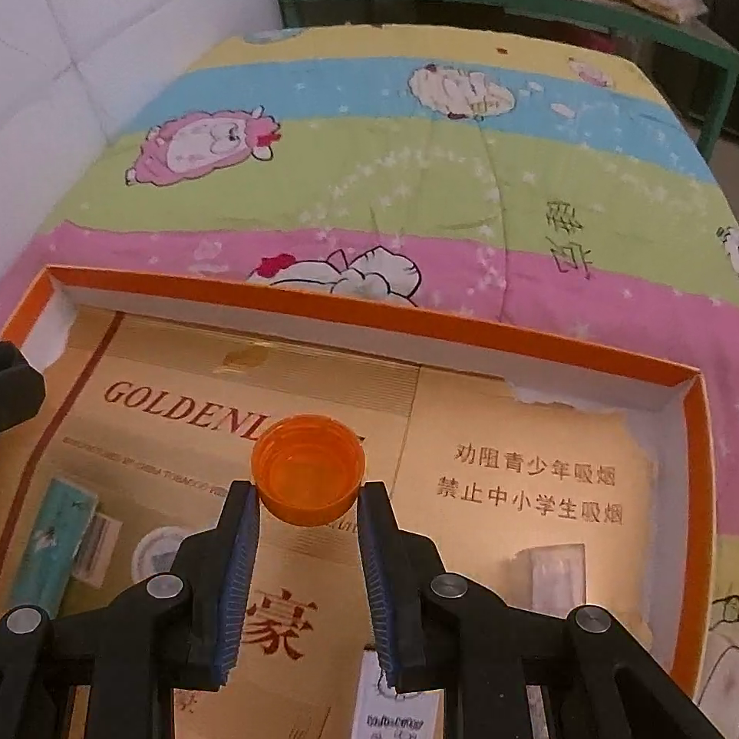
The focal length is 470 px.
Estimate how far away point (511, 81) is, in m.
0.32
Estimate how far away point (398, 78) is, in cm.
33.5
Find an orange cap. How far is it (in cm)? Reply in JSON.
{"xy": [309, 462], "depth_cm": 12.9}
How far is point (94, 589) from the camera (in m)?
0.15
